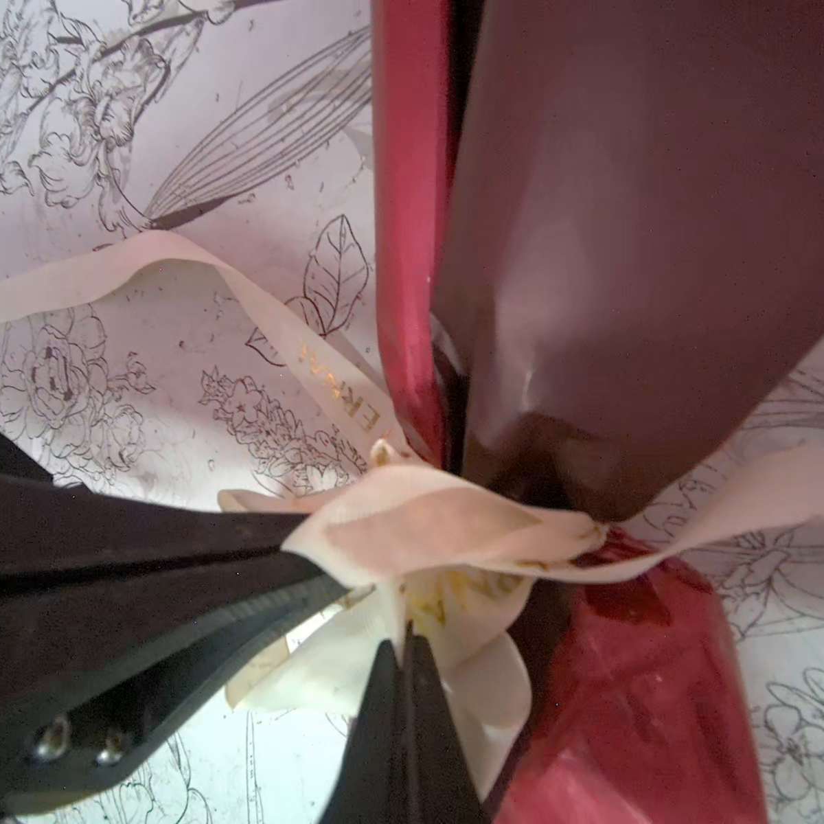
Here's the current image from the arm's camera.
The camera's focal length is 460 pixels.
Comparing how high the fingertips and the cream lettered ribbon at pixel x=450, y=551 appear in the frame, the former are lower.
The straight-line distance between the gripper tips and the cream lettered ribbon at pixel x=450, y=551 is 2.9 cm.
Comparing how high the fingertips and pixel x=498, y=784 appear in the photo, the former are higher.
